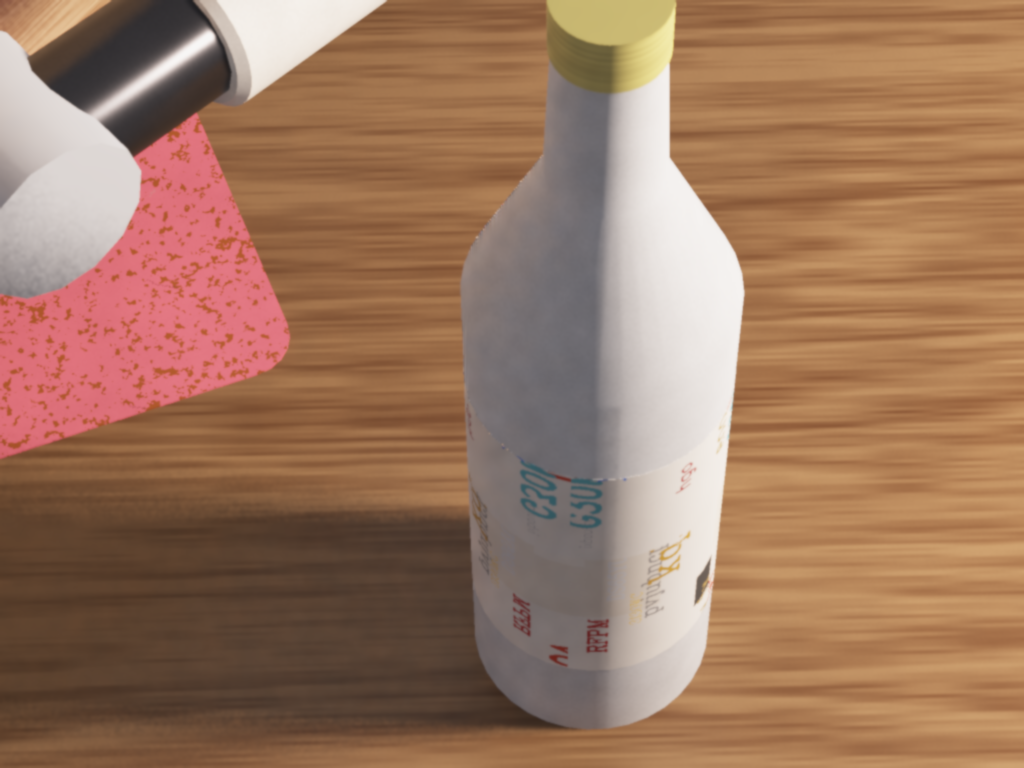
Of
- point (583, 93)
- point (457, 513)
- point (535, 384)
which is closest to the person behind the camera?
point (583, 93)

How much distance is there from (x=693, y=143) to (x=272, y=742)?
283 mm

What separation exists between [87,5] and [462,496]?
0.239 meters

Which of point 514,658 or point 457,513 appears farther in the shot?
point 457,513

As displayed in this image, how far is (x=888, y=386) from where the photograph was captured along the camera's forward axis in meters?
0.916

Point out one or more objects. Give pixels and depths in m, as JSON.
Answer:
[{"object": "bottle", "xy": [598, 389], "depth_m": 0.686}]

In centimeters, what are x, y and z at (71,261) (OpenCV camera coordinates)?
(-12.7, -3.5, 76.6)

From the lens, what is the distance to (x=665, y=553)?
2.499ft

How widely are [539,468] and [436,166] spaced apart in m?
0.273

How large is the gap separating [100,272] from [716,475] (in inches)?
11.31

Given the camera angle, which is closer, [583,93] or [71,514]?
[583,93]

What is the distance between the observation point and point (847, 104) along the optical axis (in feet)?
3.237

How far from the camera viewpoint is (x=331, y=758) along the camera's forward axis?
838 mm

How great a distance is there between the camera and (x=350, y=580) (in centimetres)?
87.4

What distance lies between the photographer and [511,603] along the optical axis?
795mm

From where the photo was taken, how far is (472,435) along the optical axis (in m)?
0.746

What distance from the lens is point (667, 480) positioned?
28.65 inches

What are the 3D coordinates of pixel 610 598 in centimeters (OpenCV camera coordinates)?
(2.9, 6.3, 77.3)
